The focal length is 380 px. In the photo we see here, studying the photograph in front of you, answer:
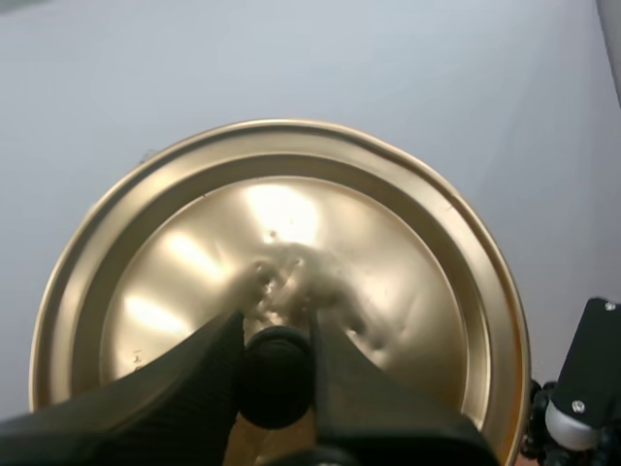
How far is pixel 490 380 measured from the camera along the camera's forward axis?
130mm

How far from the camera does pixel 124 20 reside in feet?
1.213

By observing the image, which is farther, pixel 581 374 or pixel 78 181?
pixel 78 181

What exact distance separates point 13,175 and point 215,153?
1.075ft

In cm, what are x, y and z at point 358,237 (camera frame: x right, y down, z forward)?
(1.5, 0.2, 14.1)

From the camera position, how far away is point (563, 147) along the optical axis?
568 millimetres

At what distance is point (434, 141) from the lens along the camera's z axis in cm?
49.7

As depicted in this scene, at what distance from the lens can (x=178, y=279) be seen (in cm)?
14.3

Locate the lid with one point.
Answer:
[282,282]

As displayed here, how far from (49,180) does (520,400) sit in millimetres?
416

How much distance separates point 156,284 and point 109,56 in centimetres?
32.9

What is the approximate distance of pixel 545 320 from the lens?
1.965 ft

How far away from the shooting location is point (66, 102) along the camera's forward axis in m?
0.361

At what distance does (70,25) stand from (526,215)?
0.610 meters

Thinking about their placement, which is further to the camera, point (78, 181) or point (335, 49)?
point (335, 49)

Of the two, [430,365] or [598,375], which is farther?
[598,375]

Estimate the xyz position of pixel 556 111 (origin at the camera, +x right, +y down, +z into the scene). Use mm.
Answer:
(355, -180, 555)

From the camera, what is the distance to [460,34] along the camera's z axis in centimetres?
48.9
